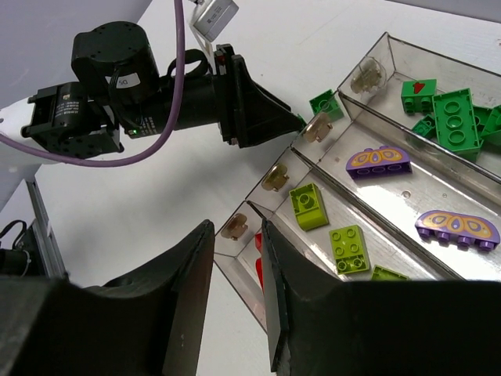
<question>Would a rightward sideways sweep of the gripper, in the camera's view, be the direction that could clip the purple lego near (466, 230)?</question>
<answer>Yes.</answer>
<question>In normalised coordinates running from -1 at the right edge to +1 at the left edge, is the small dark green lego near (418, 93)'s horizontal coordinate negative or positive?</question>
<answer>Negative.</answer>
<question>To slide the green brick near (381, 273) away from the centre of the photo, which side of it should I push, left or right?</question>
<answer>Left.</answer>
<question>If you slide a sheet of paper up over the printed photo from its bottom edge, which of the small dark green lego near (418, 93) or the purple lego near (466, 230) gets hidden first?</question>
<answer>The purple lego.</answer>
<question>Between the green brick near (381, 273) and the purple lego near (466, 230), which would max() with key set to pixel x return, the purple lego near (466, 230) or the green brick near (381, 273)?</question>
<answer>The purple lego.</answer>
